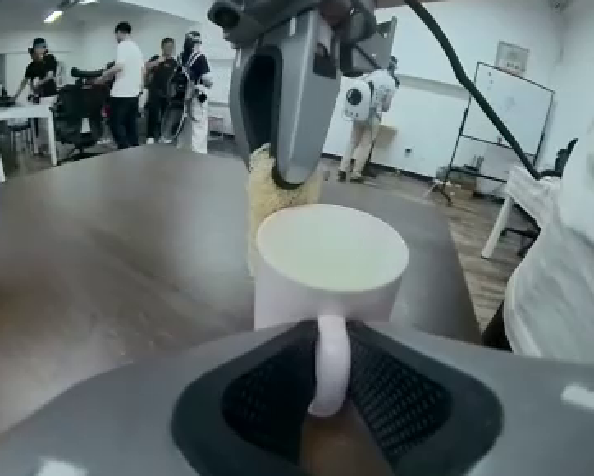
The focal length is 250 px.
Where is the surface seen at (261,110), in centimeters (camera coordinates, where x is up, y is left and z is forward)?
(9.0, 2.7, 16.3)

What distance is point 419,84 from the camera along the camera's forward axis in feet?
9.25

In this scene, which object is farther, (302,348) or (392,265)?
(392,265)

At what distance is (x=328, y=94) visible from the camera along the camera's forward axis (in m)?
0.12

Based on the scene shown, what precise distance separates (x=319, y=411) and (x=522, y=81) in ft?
12.62

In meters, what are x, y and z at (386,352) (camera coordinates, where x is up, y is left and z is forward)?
(-0.041, -0.031, 0.082)

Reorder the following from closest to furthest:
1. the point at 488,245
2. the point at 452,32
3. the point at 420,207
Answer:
the point at 420,207
the point at 488,245
the point at 452,32

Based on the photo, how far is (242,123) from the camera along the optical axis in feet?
0.52

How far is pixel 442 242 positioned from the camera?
0.33 m

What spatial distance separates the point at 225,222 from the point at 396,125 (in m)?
3.69

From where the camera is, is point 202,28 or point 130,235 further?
point 202,28

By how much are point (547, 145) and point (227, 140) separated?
4843 millimetres

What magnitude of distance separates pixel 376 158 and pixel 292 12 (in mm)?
3872

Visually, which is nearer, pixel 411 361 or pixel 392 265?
pixel 411 361

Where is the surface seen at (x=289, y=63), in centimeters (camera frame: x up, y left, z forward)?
(9.6, 0.6, 11.7)

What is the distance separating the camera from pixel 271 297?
12.6 cm

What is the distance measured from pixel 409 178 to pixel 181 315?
12.945ft

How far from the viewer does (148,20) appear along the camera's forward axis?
9.040 ft

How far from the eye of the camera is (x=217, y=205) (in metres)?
0.36

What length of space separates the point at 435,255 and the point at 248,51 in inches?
12.19

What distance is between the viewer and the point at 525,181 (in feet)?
3.93

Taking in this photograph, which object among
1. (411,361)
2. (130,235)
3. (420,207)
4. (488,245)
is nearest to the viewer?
(411,361)

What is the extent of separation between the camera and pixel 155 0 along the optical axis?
233.4 centimetres
